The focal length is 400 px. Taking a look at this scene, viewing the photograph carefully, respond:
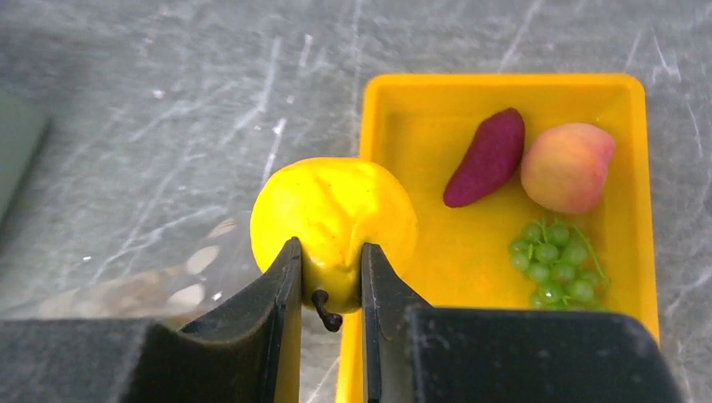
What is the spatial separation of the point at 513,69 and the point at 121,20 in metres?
0.523

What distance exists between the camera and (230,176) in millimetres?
471

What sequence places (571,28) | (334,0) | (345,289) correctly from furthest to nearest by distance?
(334,0), (571,28), (345,289)

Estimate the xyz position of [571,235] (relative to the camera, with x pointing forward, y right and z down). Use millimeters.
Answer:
(367, 197, 31)

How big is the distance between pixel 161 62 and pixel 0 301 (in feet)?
1.168

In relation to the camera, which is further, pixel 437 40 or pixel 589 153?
pixel 437 40

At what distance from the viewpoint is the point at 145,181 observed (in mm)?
489

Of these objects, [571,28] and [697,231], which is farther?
[571,28]

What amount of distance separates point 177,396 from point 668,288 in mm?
447

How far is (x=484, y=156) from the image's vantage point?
37.5 centimetres

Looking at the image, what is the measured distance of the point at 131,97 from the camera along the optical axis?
52.2 cm

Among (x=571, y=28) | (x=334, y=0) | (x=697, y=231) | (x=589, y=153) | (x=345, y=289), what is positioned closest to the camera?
(x=345, y=289)

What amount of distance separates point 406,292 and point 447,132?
361 millimetres

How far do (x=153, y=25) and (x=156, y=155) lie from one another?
0.628 ft

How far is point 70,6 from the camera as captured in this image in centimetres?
57.8

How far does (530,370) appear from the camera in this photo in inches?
1.23

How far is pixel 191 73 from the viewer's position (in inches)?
20.23

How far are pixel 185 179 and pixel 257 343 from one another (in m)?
0.454

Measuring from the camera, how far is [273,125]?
0.476 metres

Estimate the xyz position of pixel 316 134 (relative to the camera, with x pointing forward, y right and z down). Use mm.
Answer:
(463, -45, -77)

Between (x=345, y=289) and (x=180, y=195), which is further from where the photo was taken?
(x=180, y=195)

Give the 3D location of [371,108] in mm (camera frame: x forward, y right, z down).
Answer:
(390, 15, -90)

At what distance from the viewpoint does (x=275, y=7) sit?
0.514m
